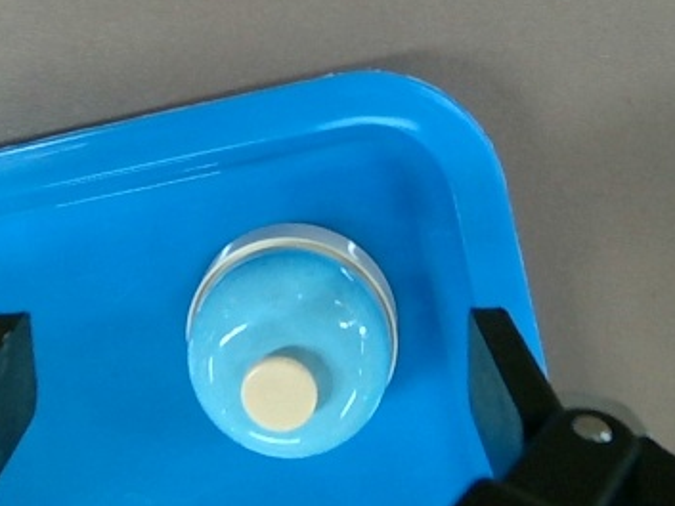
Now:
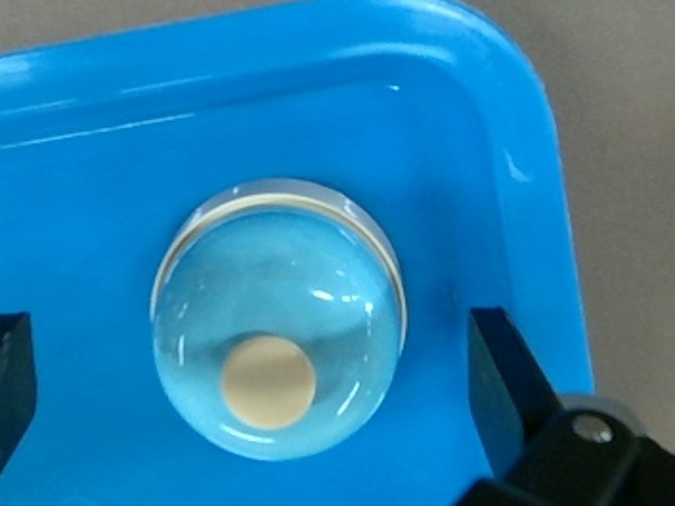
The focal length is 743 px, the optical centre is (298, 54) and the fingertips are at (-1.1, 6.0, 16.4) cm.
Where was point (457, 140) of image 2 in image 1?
[431, 188]
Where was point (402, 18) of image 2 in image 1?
[375, 96]
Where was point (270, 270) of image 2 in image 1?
[280, 301]
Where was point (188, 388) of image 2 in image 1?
[218, 401]
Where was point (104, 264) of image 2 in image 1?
[147, 297]
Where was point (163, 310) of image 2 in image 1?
[196, 335]
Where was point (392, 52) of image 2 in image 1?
[370, 123]
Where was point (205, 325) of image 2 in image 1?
[229, 347]
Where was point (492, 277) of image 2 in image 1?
[462, 301]
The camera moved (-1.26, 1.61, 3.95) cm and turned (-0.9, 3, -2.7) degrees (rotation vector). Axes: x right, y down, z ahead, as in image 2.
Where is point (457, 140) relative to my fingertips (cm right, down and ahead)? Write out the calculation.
In image 1: (431, 188)
Lens distortion: small
Corrected for the turn = (431, 188) rotated by (0.9, -3, 2.7) degrees = (385, 180)
Shift in x = 385 − 457 = -72 px
Pixels from centre = 385 − 298 = 87 px
Depth = (focal length × move right − pixels from centre × move ahead) ÷ shift = (743 × (-1.26) − 87 × 3.95) ÷ (-72) = (-936.18 − 343.65) ÷ (-72) = -1279.83 ÷ (-72) = 17.8 cm
Right of the camera = (x − centre x) × depth ÷ focal length = (457 − 298) × 17.8 ÷ 743 = 3.8 cm
Down from the camera = (y − centre y) × depth ÷ focal length = (140 − 54) × 17.8 ÷ 743 = 2.1 cm
From the fingertips = (right, down, depth) − fingertips = (3.8, 2.1, 17.8) − (-1.1, 6.0, 16.4) = (4.9, -3.9, 1.4) cm
Would the fingertips close on that exact spot? no
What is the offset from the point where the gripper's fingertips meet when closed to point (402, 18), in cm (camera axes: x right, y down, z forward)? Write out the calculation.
In image 1: (375, 96)
Lens distortion: small
Corrected for the turn = (375, 96) rotated by (0.9, -3, 2.7) degrees = (334, 87)
Shift in y = 87 − 18 = 69 px
Pixels from centre = 87 − 54 = 33 px
Depth = (focal length × move down − pixels from centre × move ahead) ÷ shift = (743 × 1.61 − 33 × 3.95) ÷ 69 = (1196.23 − 130.35) ÷ 69 = 1065.88 ÷ 69 = 15.4 cm
Right of the camera = (x − centre x) × depth ÷ focal length = (402 − 298) × 15.4 ÷ 743 = 2.2 cm
Down from the camera = (y − centre y) × depth ÷ focal length = (18 − 54) × 15.4 ÷ 743 = -0.7 cm
From the fingertips = (right, down, depth) − fingertips = (2.2, -0.7, 15.4) − (-1.1, 6.0, 16.4) = (3.3, -6.7, -1.0) cm
Would the fingertips close on that exact spot? no
